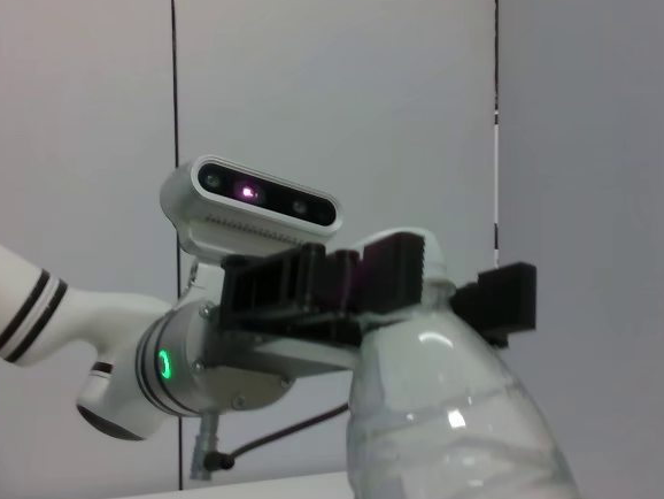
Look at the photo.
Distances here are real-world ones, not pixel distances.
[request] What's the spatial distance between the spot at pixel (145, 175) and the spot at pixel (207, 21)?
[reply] 18.9cm
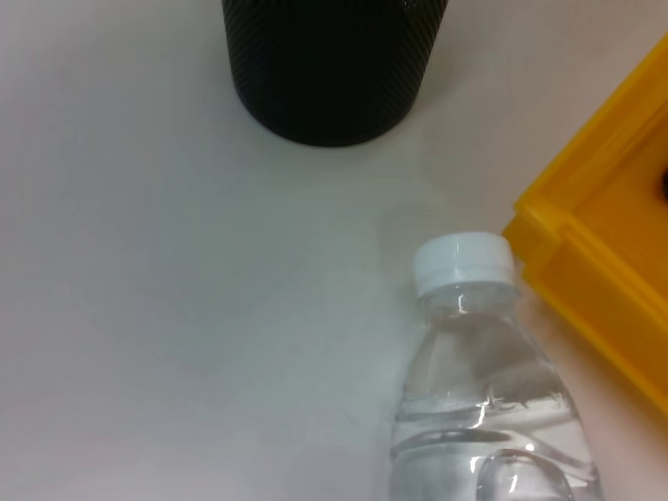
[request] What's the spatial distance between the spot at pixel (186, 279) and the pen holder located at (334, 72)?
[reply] 8.9cm
